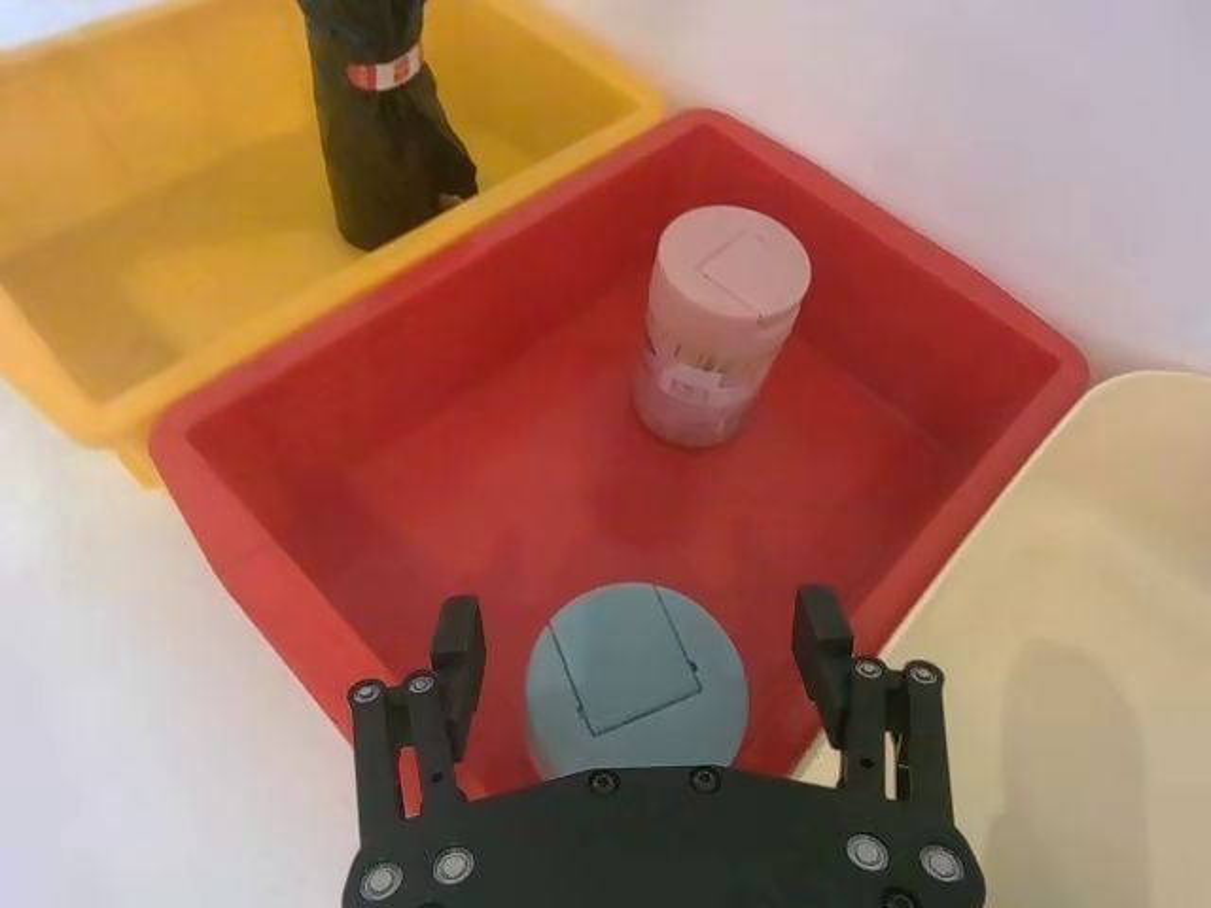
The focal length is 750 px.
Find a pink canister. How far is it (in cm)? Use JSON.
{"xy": [719, 322], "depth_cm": 22.6}
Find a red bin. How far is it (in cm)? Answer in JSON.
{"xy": [341, 407], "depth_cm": 24.1}
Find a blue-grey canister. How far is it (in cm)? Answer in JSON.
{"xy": [625, 681], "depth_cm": 16.3}
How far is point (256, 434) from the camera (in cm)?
22.1
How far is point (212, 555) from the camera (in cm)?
18.5
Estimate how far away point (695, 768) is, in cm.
11.6
